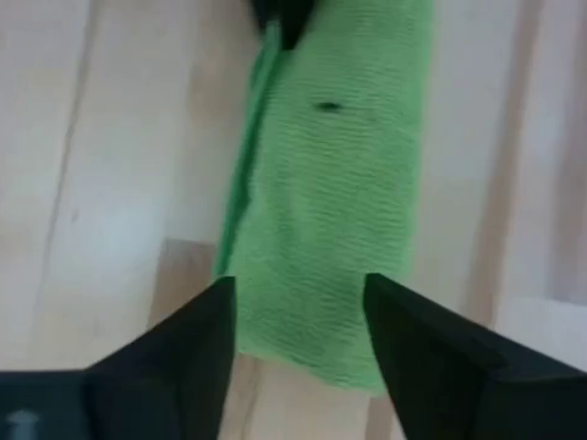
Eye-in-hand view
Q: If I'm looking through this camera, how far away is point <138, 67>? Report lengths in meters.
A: It's 0.158 m away.
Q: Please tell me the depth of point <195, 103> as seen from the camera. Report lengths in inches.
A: Depth: 6.3 in.
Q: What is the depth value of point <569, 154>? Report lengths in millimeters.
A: 184 mm from the camera.
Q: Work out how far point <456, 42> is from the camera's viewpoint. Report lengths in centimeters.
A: About 17.9 cm.
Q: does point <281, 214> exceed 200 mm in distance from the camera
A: no
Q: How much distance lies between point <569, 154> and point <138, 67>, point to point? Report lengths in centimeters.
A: ~19.0 cm
